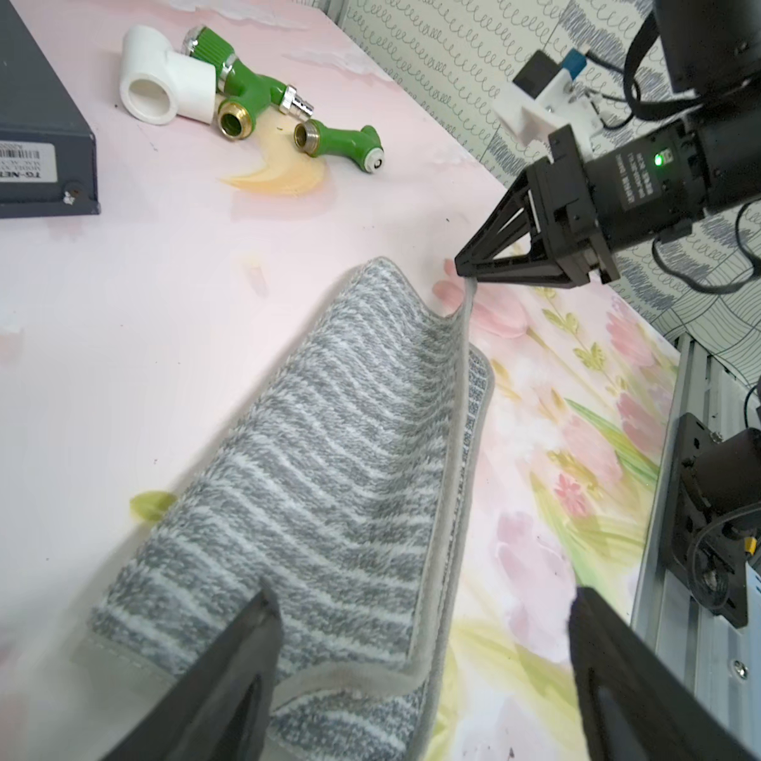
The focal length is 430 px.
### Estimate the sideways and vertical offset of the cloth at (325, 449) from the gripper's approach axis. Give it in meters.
left: 0.050 m, then down: 0.038 m

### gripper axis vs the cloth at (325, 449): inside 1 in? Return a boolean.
false

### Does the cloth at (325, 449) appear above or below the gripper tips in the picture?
above

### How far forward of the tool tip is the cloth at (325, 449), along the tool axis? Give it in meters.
0.109 m

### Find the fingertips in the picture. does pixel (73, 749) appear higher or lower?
lower

